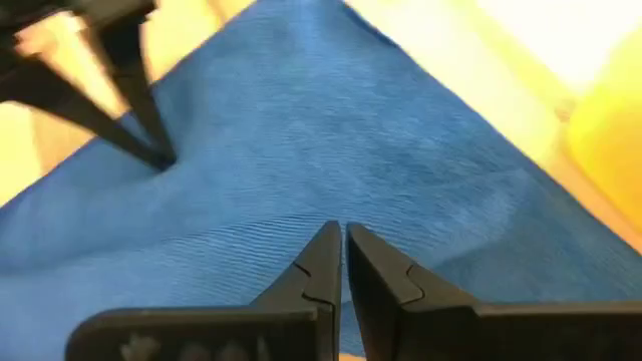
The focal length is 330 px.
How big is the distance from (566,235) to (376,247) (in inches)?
3.92

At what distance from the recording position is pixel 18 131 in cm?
21.7

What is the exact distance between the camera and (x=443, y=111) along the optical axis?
0.159 meters

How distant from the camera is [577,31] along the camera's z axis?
0.515ft

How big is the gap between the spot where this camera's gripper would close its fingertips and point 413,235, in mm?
48

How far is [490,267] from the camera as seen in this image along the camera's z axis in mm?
135

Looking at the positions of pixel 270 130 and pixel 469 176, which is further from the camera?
pixel 270 130

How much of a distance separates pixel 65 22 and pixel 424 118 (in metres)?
0.266

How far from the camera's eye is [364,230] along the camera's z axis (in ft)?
0.319

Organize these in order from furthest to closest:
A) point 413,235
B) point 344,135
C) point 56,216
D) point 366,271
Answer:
point 56,216 > point 344,135 > point 413,235 > point 366,271

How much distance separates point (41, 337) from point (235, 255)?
0.370 feet

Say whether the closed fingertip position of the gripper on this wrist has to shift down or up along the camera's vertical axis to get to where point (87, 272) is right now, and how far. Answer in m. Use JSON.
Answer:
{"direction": "down", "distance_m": 0.031}

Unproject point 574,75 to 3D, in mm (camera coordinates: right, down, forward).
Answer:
(119, -49, 151)

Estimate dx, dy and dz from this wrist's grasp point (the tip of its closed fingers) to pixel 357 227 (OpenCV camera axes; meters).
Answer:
(0.001, -0.004, -0.009)

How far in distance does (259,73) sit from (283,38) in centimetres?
2.6

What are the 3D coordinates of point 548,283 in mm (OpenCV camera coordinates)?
(91, 41, 129)

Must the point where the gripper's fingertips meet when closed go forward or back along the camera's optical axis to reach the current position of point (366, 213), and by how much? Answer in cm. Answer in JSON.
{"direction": "forward", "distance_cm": 4.4}

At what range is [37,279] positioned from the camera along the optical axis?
0.179 m

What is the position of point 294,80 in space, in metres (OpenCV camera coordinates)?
(-0.014, -0.055, 0.183)

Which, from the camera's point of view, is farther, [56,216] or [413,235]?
[56,216]

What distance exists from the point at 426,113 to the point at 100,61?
0.152 m

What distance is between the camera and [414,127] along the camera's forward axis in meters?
0.160

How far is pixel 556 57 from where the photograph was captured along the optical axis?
0.156 m

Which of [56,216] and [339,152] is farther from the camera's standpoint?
[56,216]

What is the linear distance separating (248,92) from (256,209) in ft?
0.225

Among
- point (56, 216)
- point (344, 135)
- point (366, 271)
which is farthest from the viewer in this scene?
point (56, 216)

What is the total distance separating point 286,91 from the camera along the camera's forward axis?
0.596ft
